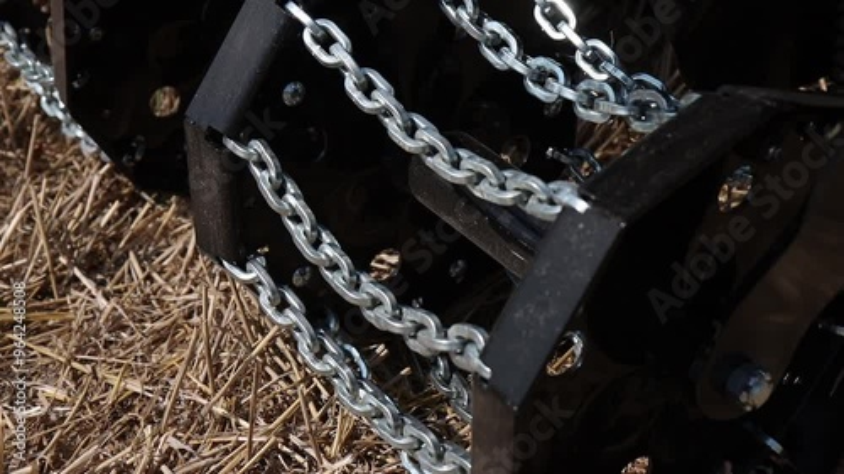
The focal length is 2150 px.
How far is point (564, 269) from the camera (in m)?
1.474
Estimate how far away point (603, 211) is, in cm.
146.0
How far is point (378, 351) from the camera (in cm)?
197.3
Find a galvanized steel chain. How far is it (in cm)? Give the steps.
Pixel: (355, 280)
Endpoints: (223, 142), (486, 378)
Apparent size = sqrt((486 - 223)**2 + (378 - 142)**2) = 353 px
Physical size ~ 27.0 cm
Depth = focal length * physical size / apparent size = 2150 * 27.0 / 353 = 164.4 cm
